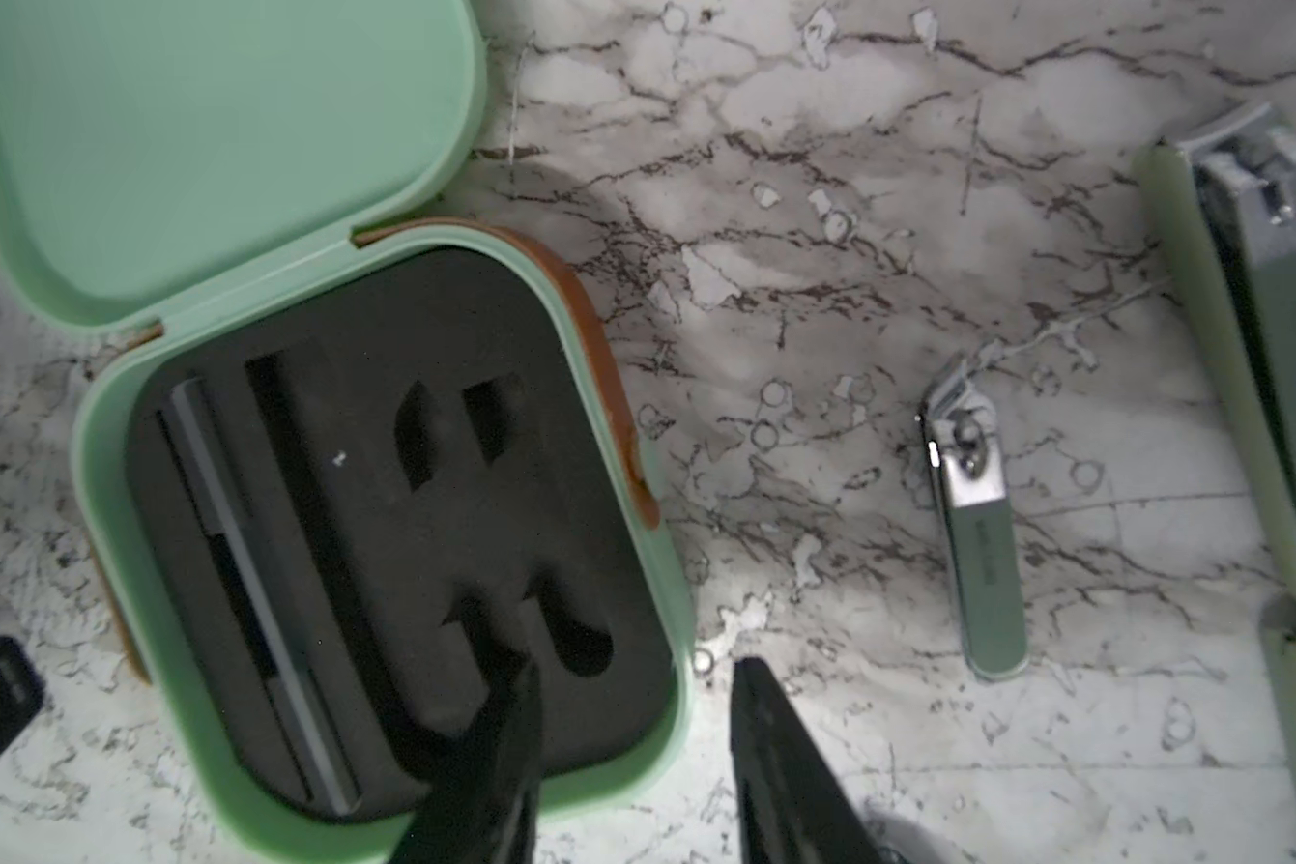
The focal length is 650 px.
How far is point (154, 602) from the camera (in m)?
0.135
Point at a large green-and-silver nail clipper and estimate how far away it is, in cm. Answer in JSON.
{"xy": [1232, 185], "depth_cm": 10.5}
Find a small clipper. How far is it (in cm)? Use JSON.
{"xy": [955, 414], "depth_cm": 11.7}
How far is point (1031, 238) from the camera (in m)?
0.121
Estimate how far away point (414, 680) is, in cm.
13.4
